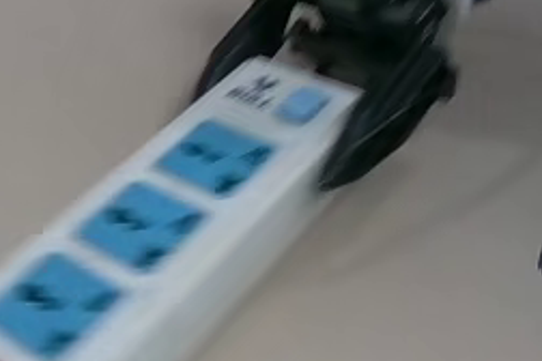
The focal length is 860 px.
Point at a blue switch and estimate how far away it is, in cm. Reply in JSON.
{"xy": [304, 104], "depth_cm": 32.4}
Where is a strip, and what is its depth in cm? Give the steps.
Location: (149, 261)
Endpoints: (92, 190), (227, 317)
Size in the image = sqrt((227 - 92)^2 + (317 - 190)^2) = 185 px
Real size ≈ 6.4 cm
Distance = focal length * real size / size in the image = 860 * 6.4 / 185 = 29.8 cm
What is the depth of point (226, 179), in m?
0.299
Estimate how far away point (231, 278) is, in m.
0.284
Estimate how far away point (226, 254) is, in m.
0.277
